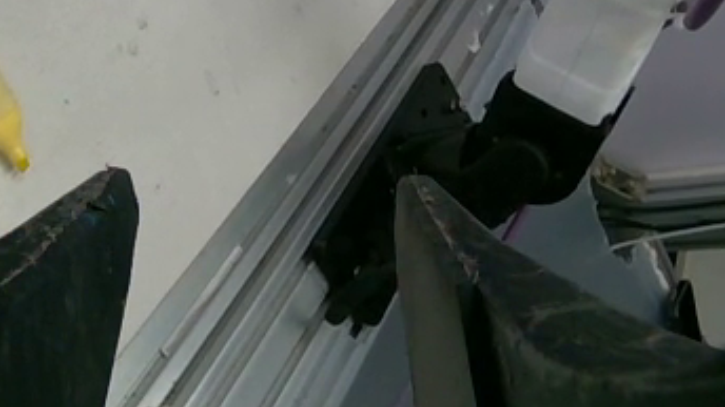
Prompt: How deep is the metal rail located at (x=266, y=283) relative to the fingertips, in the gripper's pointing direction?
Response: 4.9 inches

